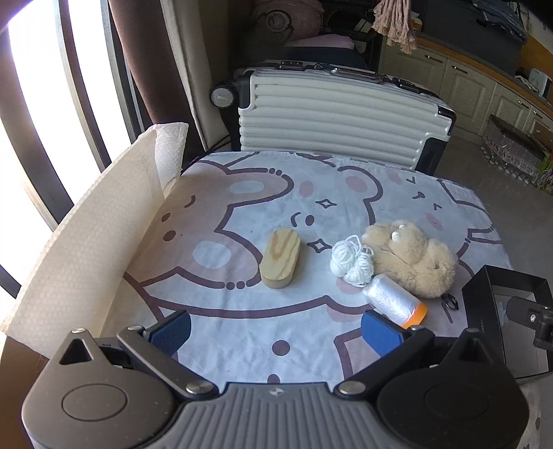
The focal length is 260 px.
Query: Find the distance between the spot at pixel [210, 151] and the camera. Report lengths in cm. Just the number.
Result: 57.0
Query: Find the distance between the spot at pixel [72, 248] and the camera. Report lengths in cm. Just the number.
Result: 24.6
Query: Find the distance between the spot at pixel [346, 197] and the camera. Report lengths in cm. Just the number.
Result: 46.6
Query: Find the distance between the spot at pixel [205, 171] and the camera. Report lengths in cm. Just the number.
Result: 52.1
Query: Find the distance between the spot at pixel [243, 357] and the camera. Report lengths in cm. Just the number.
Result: 29.1
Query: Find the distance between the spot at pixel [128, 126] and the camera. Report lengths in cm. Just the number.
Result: 46.7
